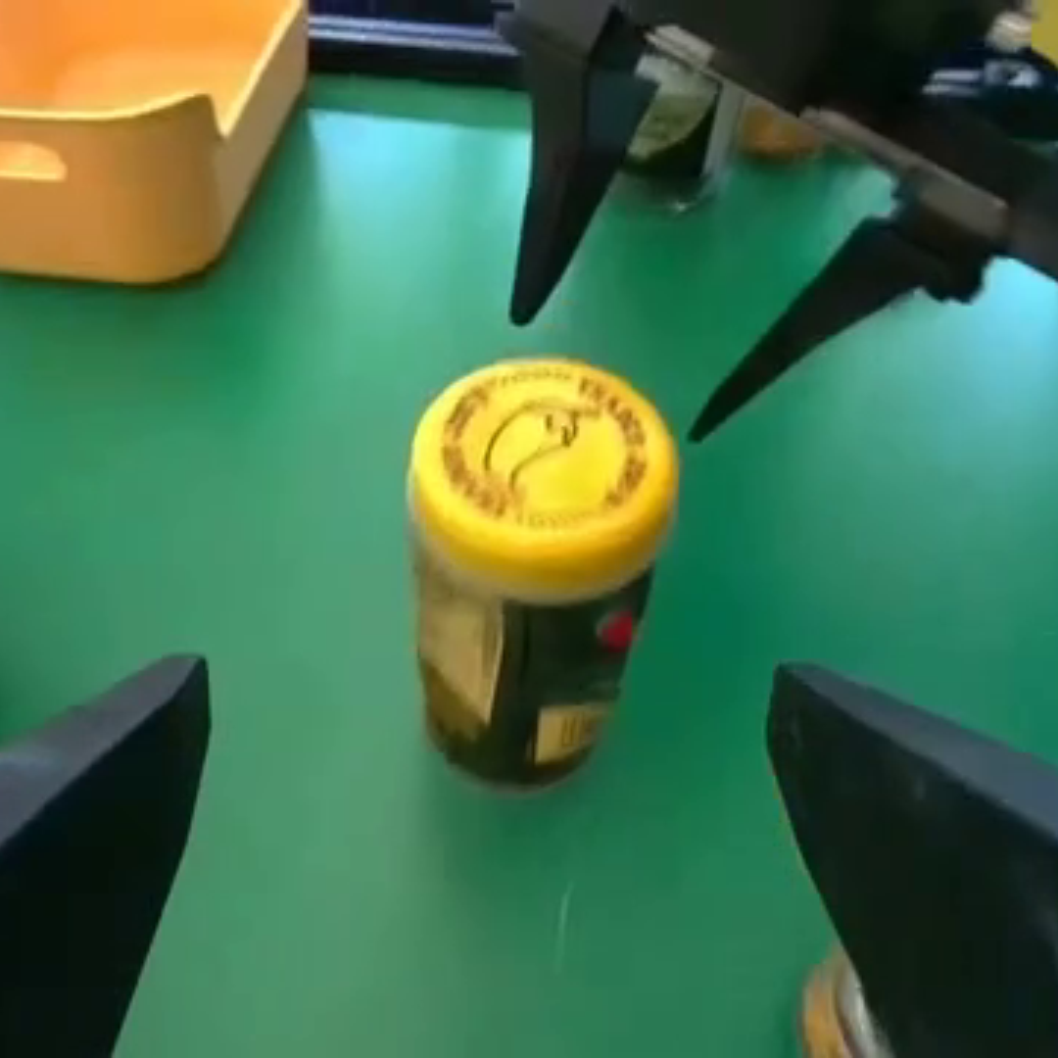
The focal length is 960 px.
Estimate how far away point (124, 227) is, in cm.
33.8
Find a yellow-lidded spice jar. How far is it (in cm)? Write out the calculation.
Pixel: (545, 451)
Edge pixels: (415, 571), (650, 571)
Span in pixels = 650 - 415 = 235 px
Actual span ≈ 4.6 cm
Distance from the camera = focal length · actual span / span in pixels = 960 · 4.6 / 235 = 18.8 cm
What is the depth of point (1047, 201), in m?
0.186
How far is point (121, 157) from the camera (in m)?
0.313
